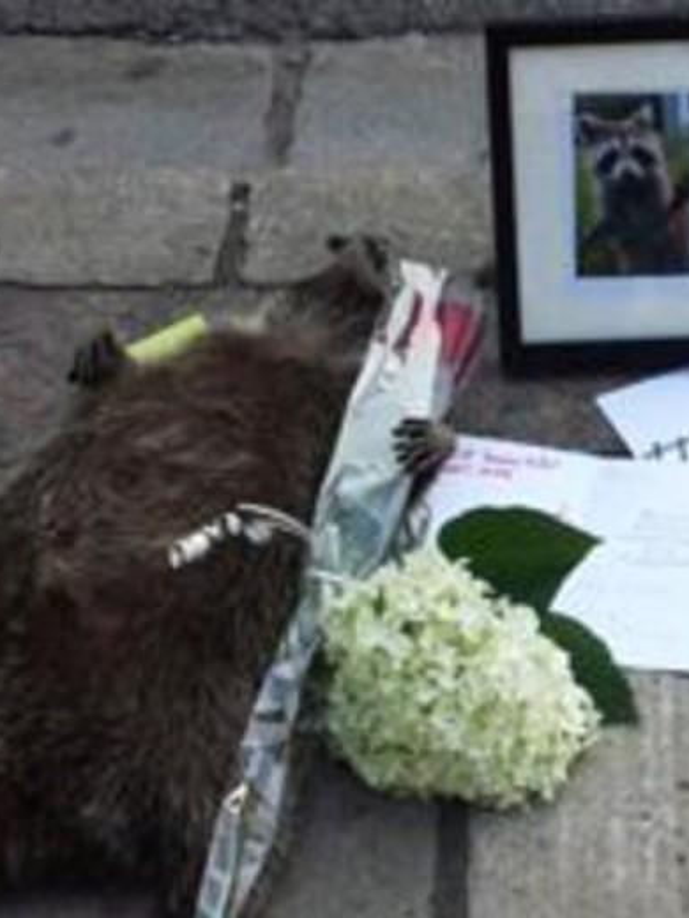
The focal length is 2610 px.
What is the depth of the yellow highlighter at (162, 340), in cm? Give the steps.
Endpoints: (130, 357), (207, 320)
True size ≈ 9.6 cm
Apparent size = √((207 - 130)² + (357 - 320)²) = 85 px
Distance from the camera = focal length · true size / apparent size = 2610 · 9.6 / 85 = 294.8 cm
